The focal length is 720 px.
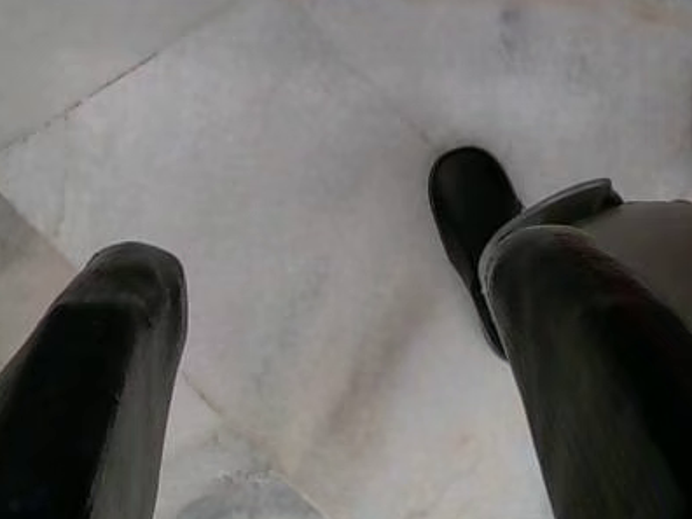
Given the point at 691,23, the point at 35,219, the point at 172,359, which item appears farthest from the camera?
the point at 35,219

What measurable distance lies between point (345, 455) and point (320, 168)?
10.83 inches

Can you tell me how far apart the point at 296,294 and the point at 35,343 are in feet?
1.94

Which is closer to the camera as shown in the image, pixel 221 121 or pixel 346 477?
pixel 221 121

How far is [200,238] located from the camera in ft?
2.14

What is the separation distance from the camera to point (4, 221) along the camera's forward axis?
2.173 feet

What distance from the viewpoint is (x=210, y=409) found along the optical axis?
0.69 meters

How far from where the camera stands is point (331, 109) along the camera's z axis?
0.62m

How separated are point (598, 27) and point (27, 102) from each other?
0.51 meters

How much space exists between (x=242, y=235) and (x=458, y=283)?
0.661ft

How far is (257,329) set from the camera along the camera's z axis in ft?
2.19

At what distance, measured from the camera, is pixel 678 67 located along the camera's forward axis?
60.3 cm

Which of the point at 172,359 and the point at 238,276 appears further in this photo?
the point at 238,276

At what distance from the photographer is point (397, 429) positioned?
0.68 m

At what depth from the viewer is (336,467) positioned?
693 millimetres

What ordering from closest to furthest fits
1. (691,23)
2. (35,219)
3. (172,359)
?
1. (172,359)
2. (691,23)
3. (35,219)

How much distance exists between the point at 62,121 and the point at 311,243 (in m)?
0.26

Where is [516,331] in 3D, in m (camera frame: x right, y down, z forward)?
(0.023, 0.010, 0.100)

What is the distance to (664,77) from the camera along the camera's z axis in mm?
605

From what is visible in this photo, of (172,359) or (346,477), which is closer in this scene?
(172,359)

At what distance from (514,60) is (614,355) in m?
0.57

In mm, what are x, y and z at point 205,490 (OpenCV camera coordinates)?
(-140, 230, 708)

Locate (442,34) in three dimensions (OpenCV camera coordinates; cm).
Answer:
(8.3, -19.2, 60.5)
